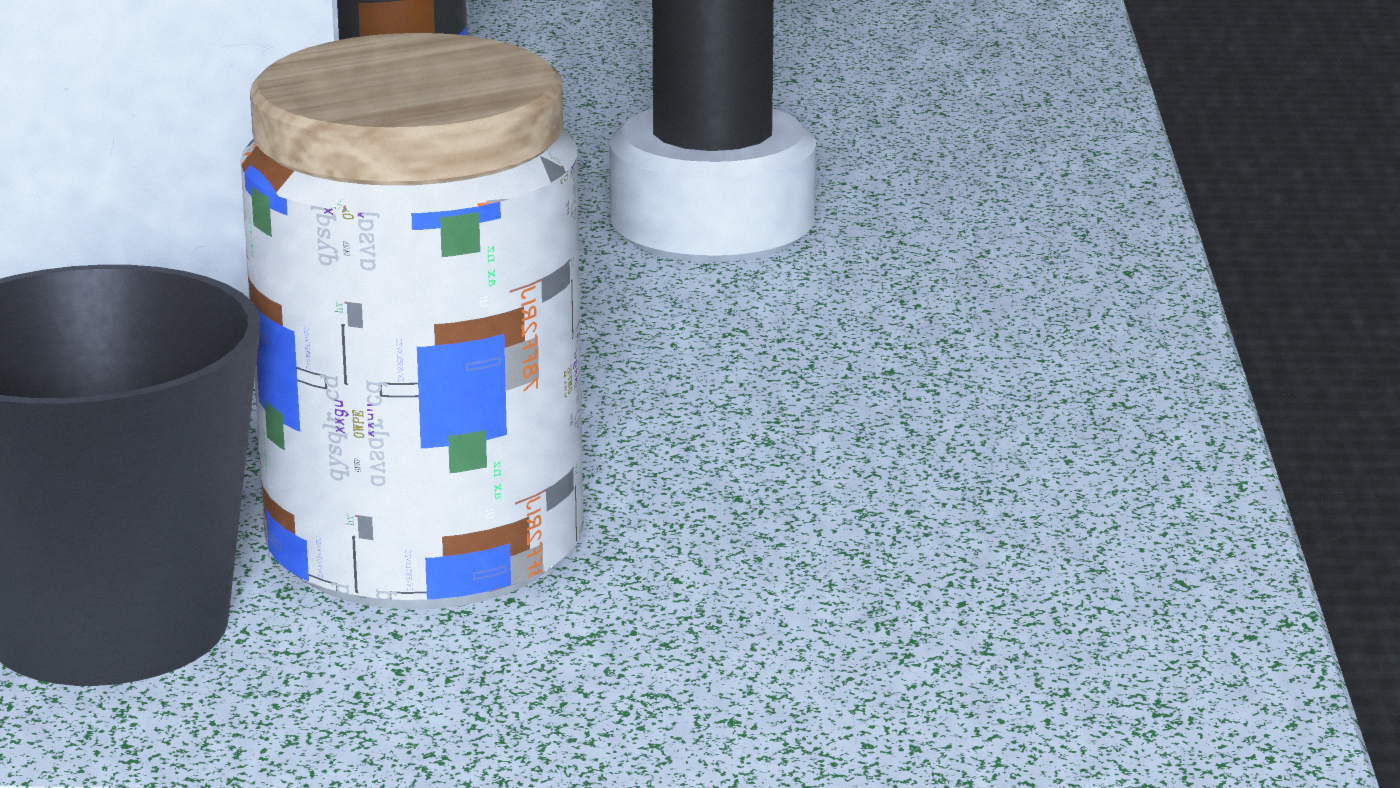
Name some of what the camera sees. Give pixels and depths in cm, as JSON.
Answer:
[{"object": "cup", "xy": [120, 468], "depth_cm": 72.2}]

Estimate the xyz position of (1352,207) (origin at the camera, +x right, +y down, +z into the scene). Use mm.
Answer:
(601, -172, 2828)

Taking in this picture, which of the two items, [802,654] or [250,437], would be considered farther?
[250,437]

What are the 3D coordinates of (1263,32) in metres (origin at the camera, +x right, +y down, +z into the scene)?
(0.607, -0.390, 3.309)

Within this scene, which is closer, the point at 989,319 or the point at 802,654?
the point at 802,654

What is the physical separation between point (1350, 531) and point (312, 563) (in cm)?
154.9

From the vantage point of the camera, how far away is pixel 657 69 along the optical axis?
1.006 meters

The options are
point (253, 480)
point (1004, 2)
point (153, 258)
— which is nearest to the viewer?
point (253, 480)

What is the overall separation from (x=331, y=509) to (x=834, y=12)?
53.7 cm

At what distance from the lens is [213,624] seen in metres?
0.768

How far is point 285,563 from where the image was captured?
79.8cm

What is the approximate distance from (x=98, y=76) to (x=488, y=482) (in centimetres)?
22.0

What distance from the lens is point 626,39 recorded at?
4.024ft

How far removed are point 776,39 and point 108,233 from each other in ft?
1.223

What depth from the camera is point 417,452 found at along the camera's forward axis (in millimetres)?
766

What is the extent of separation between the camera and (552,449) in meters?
0.787

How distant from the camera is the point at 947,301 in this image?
3.212ft

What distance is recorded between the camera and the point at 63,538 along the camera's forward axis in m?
0.730
